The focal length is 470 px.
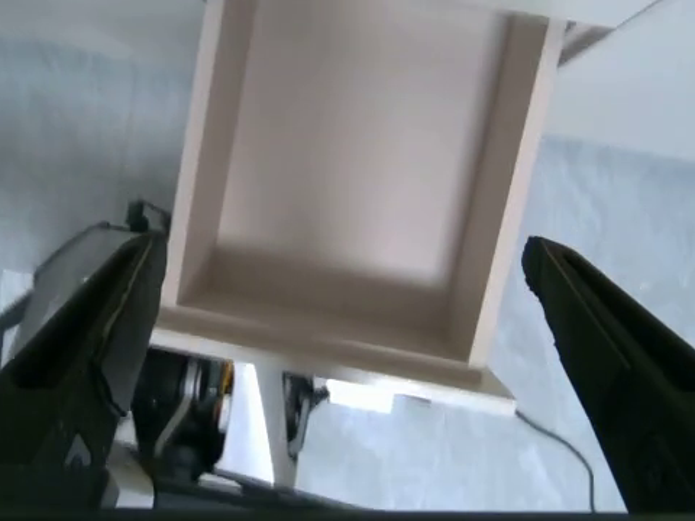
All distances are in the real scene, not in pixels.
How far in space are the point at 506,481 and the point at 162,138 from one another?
1005mm

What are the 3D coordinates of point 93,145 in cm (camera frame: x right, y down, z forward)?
(-51.3, -23.2, 91.7)

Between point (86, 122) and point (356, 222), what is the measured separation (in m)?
0.655

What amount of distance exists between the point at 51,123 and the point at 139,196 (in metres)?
0.232

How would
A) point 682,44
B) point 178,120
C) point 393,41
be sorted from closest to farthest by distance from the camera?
point 682,44
point 393,41
point 178,120

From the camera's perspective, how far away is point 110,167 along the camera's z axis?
36.31 inches

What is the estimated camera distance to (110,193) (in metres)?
0.930

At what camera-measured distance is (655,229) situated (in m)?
0.940

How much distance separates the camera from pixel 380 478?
1.024 m

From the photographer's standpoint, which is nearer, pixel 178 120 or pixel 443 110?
pixel 443 110

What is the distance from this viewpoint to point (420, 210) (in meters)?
0.607

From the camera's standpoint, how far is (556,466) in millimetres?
1022

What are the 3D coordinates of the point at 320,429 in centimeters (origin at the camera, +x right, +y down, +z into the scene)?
(-6.0, 36.1, 101.3)

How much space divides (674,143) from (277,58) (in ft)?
2.085

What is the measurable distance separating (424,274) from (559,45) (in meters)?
0.294

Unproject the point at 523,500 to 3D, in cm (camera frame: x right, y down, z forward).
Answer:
(37.2, 51.1, 103.5)

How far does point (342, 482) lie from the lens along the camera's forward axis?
1.034m

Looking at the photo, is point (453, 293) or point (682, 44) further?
point (453, 293)

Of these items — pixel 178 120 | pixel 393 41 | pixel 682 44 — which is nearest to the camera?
pixel 682 44

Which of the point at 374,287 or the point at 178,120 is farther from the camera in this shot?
the point at 178,120

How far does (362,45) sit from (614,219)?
631 millimetres

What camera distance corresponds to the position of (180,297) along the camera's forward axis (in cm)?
52.4

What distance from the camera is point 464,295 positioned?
0.559 meters
